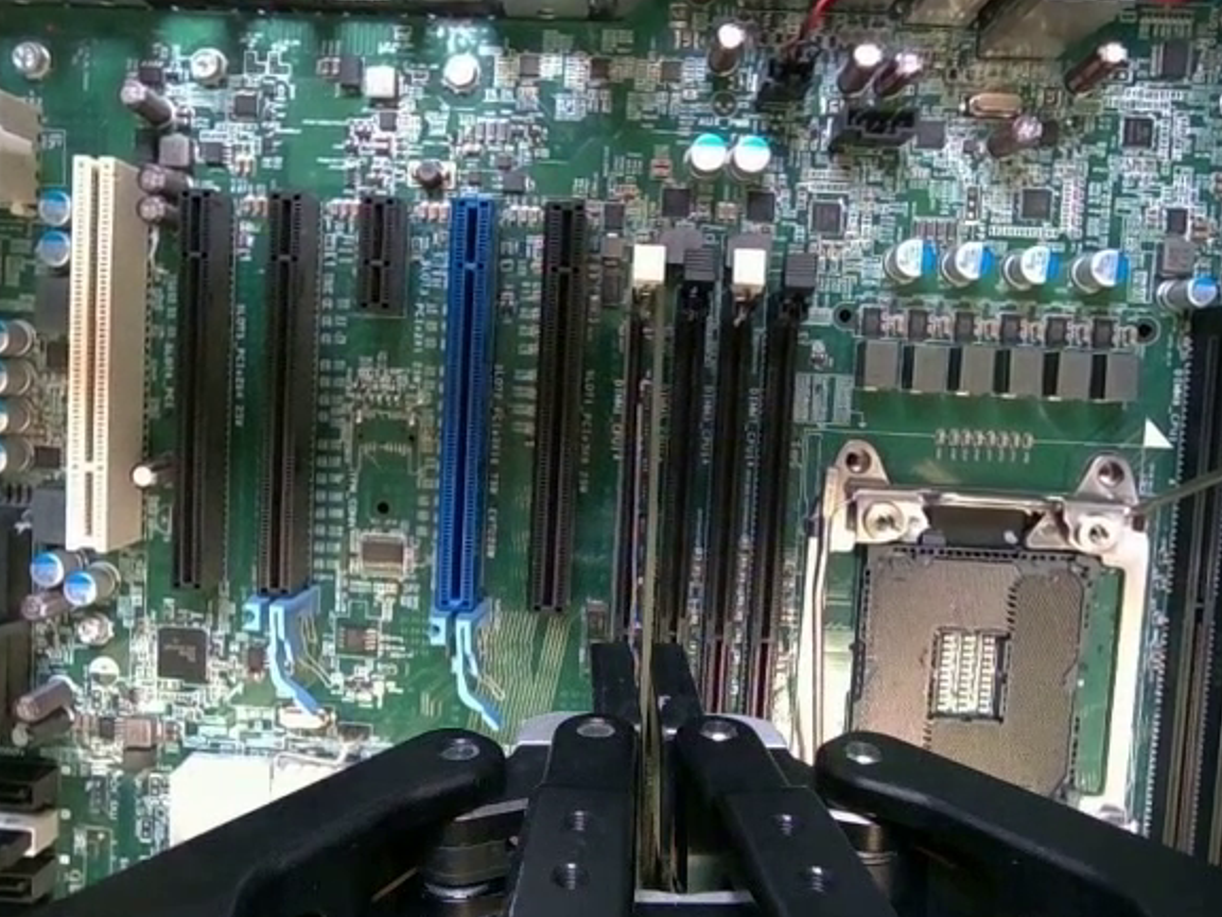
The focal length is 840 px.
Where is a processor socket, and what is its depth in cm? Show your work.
Position in the image: (976, 656)
Endpoints: (807, 618), (1143, 640)
Size in the image = √((1143 − 807)² + (640 − 618)²) = 337 px
Physical size ≈ 7.6 cm
Distance = focal length × physical size / size in the image = 840 × 7.6 / 337 = 18.9 cm
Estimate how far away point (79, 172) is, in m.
0.177
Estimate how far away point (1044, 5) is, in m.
0.157
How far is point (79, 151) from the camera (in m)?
0.191
